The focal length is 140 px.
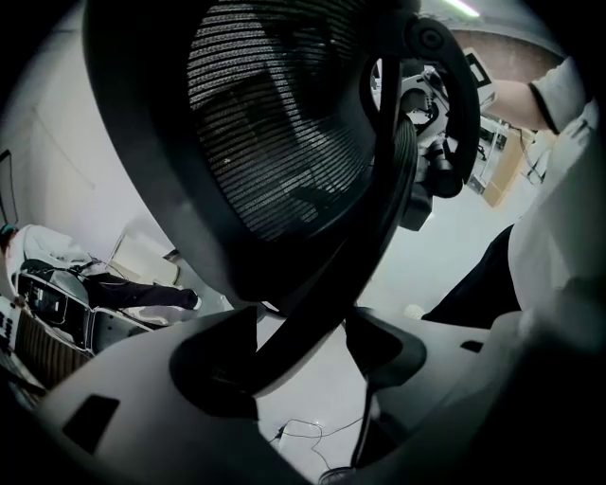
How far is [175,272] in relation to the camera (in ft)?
4.104

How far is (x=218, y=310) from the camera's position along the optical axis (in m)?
0.942
